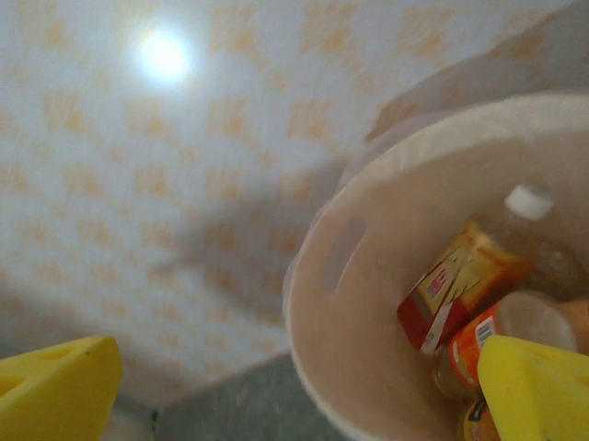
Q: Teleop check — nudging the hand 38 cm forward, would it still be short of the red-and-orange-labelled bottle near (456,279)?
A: no
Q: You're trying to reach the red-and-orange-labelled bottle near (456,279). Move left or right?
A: right
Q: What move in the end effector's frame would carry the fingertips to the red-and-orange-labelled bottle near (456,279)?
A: 14.0 cm to the right; 11.6 cm down; 19.3 cm forward
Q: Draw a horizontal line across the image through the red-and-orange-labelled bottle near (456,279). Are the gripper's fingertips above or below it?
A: below
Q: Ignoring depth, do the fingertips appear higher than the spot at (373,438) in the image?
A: yes
